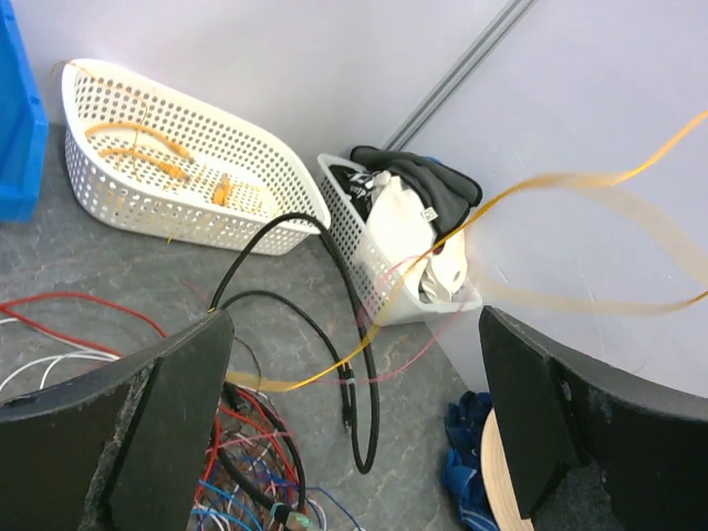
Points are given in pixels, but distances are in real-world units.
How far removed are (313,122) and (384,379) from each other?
1.569ft

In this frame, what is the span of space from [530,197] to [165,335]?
64.5cm

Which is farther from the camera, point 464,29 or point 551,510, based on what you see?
point 464,29

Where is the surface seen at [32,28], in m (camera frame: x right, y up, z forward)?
(-0.368, 0.269, 0.483)

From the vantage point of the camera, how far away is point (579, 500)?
8.3 cm

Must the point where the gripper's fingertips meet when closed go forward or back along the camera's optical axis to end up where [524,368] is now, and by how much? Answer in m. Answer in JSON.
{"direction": "back", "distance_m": 0.041}

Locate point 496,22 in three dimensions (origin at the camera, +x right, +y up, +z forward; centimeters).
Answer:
(25.7, 46.3, 81.2)

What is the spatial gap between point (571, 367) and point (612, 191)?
0.73 metres

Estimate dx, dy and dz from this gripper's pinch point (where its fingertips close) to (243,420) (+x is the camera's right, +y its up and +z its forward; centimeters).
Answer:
(-11.3, -13.3, 27.6)

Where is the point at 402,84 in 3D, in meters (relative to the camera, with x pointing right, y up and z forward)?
(0.081, 0.351, 0.829)

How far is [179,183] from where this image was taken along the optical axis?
0.62 meters

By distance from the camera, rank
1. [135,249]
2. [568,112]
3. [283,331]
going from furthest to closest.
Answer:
[568,112]
[283,331]
[135,249]

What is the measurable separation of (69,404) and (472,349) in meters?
0.80

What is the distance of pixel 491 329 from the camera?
136 millimetres

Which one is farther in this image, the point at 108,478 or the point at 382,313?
the point at 382,313

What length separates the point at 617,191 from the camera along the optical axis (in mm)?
700

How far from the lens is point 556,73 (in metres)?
0.76

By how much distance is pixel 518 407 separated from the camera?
0.11 metres

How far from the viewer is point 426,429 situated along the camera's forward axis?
2.054 ft

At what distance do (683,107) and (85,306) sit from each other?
0.84 meters

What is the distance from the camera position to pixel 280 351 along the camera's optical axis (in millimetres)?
537

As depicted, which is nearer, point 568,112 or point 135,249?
point 135,249

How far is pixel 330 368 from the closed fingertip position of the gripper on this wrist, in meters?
0.44

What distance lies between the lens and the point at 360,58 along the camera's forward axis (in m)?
0.73

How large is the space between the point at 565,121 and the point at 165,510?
831mm

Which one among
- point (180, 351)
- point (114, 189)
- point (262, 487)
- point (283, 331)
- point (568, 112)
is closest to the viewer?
point (180, 351)

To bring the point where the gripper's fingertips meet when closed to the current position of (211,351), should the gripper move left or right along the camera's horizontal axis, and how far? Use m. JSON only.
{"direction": "left", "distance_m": 0.042}
